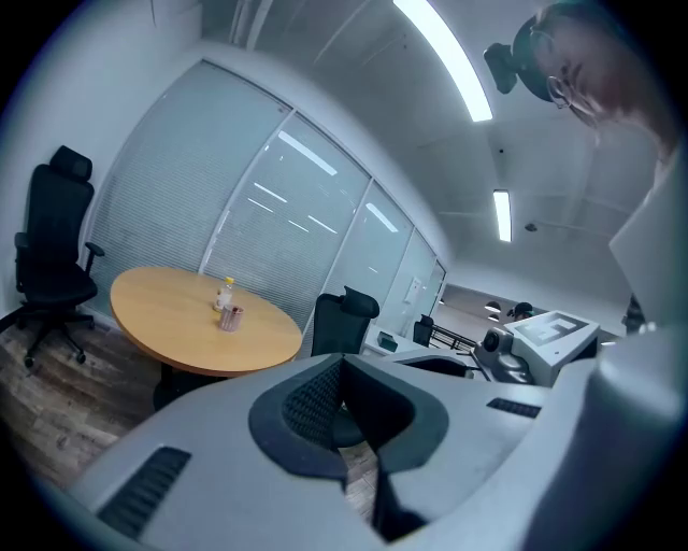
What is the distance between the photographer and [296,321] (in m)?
1.66

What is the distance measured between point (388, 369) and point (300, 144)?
1780mm

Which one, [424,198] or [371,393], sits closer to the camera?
[371,393]

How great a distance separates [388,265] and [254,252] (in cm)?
174.9

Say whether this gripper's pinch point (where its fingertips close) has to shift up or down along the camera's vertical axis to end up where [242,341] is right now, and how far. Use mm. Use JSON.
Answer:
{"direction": "down", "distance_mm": 215}

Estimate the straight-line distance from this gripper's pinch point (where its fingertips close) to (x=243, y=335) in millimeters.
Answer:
701

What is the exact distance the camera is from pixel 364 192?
1786 millimetres

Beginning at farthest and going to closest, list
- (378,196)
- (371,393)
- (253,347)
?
1. (378,196)
2. (253,347)
3. (371,393)

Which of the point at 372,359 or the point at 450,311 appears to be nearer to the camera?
the point at 372,359

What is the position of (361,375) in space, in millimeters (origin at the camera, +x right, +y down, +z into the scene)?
(10, 58, 86)

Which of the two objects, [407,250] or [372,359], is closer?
[372,359]

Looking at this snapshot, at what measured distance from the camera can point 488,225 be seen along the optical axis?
291.4 cm

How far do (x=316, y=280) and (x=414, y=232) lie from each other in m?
1.84

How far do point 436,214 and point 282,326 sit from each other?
10.830ft

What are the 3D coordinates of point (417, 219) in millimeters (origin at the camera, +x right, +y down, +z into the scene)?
(1223, -943, 2492)

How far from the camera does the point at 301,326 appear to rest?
1.71 m

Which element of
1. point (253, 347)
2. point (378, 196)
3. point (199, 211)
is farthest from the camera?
point (378, 196)

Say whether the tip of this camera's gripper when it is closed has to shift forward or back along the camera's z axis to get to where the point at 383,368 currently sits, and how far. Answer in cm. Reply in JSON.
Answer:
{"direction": "back", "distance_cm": 2.3}

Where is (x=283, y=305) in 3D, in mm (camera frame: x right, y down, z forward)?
(-601, 293, 1532)

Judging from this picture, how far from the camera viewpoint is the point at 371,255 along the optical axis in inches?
81.21

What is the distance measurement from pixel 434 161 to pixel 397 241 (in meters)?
1.71

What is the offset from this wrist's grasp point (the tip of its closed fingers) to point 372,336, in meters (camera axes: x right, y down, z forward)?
(0.268, 0.542, 1.408)

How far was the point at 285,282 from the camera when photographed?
1.50 meters

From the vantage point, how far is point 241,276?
1.25 metres

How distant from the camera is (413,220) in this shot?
2.39m

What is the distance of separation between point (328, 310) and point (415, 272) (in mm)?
2273

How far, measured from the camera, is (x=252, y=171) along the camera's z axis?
1091 millimetres
